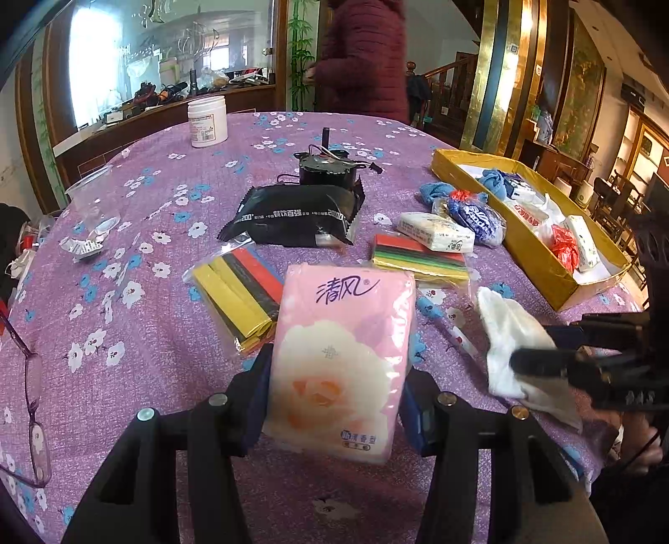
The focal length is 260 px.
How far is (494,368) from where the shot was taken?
127mm

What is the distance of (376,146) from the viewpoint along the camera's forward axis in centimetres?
46.4

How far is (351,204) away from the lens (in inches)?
7.77

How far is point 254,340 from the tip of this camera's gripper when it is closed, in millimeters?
48

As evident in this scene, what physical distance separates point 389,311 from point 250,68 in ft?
4.469

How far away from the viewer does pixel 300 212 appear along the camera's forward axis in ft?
0.662

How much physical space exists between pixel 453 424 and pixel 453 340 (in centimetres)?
11.0

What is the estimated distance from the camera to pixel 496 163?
1.275 feet

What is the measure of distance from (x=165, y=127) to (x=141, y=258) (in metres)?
1.088

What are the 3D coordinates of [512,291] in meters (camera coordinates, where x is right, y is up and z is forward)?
(0.169, -0.009, 0.200)

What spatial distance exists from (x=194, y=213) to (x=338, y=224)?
0.587ft

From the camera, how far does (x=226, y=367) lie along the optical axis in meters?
0.141

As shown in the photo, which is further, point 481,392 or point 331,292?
point 481,392

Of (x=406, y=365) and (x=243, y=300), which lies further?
(x=243, y=300)

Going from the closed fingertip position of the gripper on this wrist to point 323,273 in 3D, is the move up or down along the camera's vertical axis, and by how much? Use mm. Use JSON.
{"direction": "up", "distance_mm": 38}

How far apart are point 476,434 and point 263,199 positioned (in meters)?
0.217

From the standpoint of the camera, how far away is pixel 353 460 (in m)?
0.079

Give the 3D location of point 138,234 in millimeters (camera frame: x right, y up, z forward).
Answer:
(-212, 51, 217)

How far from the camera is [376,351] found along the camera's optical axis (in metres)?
0.089

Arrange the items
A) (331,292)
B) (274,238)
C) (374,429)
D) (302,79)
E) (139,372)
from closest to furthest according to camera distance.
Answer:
(374,429) < (331,292) < (139,372) < (274,238) < (302,79)

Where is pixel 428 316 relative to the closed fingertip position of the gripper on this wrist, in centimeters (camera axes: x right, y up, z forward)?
(6.9, 1.0, 4.5)

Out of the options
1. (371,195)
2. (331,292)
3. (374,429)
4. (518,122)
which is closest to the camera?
(374,429)

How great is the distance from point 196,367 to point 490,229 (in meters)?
0.287

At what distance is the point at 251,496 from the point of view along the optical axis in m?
0.089

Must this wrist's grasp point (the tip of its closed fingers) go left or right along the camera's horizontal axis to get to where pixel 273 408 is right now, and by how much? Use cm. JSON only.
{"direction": "left", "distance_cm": 2.3}

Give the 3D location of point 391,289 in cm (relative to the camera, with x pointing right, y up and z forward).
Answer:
(2.2, -0.3, 9.6)

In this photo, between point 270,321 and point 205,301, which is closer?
point 270,321
